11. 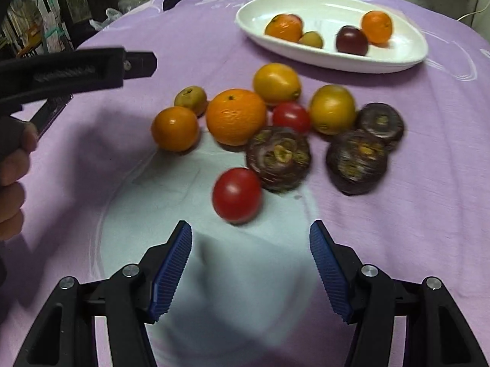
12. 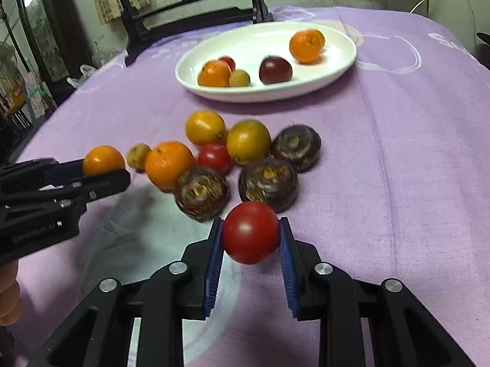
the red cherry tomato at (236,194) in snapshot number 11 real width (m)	0.030
